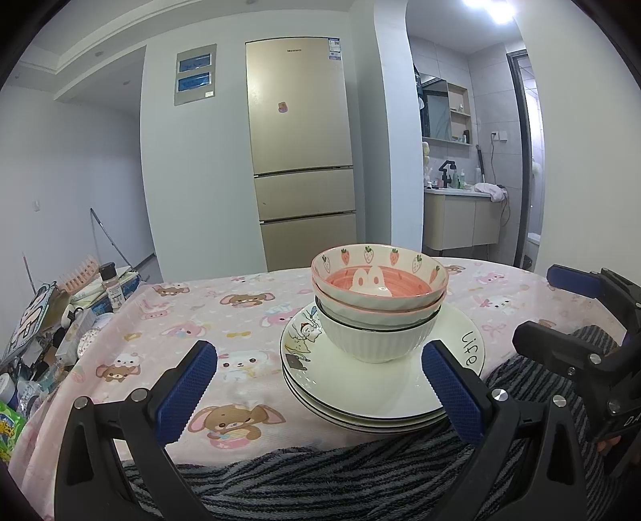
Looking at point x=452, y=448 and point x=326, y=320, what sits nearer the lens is point x=452, y=448.
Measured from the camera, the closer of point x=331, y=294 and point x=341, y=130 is point x=331, y=294.
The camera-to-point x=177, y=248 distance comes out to 169 cm.
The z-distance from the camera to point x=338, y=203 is 128 cm.
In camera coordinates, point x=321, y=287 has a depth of 19 cm.
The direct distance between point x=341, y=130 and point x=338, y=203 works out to 40 cm.
